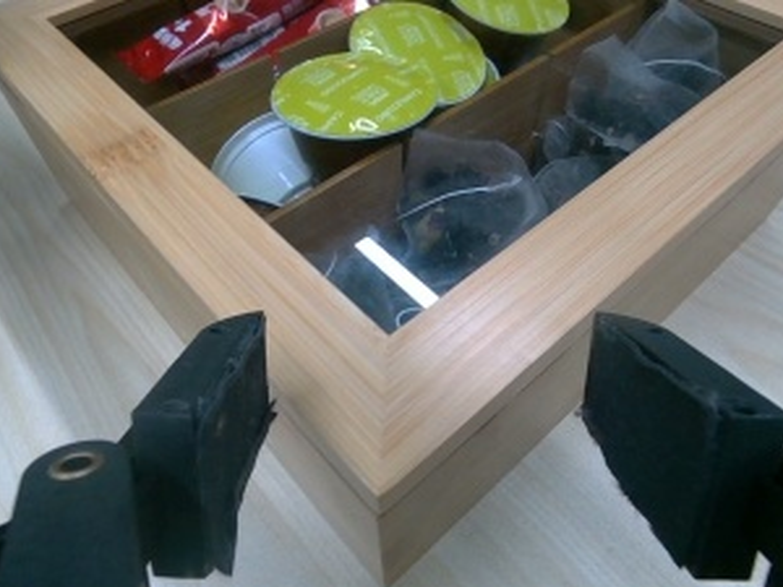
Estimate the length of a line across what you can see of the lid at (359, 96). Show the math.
Real span ≈ 5.2 cm
Edge pixels: (272, 96), (437, 96)
Span in the image = 437 - 272 = 165 px
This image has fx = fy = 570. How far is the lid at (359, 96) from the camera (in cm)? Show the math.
Depth = focal length * real span / span in the image = 570 * 5.2 / 165 = 18.0 cm
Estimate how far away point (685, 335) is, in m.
0.217
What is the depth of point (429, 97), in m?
0.176
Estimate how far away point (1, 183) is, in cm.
28.0
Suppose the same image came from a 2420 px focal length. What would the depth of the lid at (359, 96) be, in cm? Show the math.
Depth = focal length * real span / span in the image = 2420 * 5.2 / 165 = 76.3 cm
